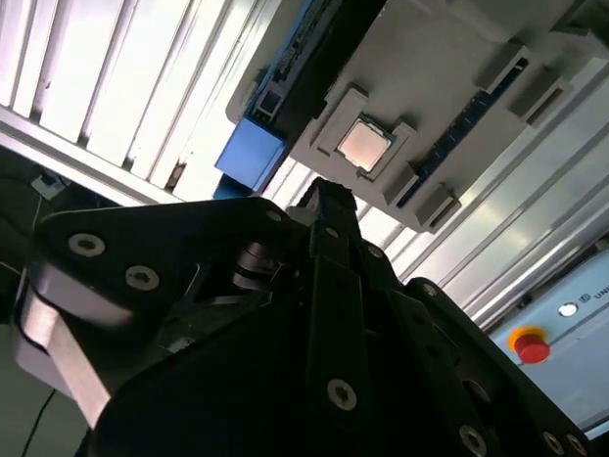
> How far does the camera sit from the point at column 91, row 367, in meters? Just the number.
0.069
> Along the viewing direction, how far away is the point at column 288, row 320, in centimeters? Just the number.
8.5
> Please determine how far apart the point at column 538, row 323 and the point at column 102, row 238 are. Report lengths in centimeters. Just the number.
41.3
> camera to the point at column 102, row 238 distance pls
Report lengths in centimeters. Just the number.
8.2
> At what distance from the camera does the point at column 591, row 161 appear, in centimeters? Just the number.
32.8
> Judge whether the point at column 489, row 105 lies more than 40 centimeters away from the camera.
no
